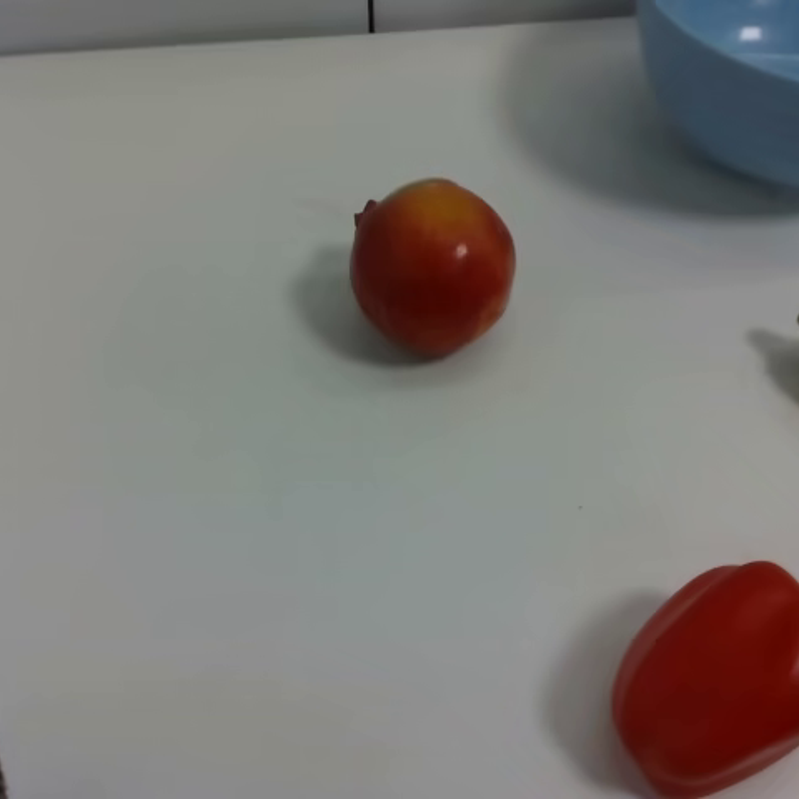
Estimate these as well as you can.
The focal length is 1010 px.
The estimated width of the red apple is 73 mm.
Of the two, the white table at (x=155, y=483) and the red bell pepper, the farther is the white table.
Measured point to point, the red apple at (x=433, y=265) and the red bell pepper at (x=718, y=676) are 198 mm apart.
